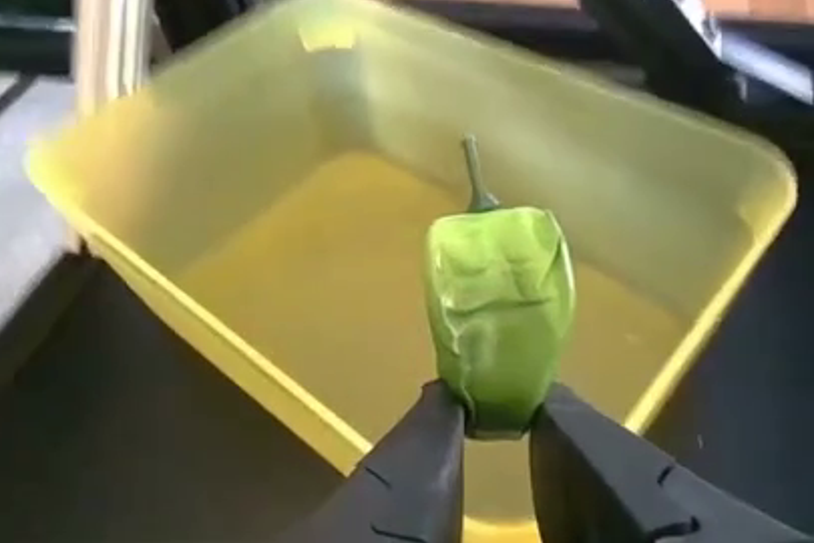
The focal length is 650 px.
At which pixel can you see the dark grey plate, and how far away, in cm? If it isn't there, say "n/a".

n/a

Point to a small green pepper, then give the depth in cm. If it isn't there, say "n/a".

(x=497, y=318), 8.7 cm

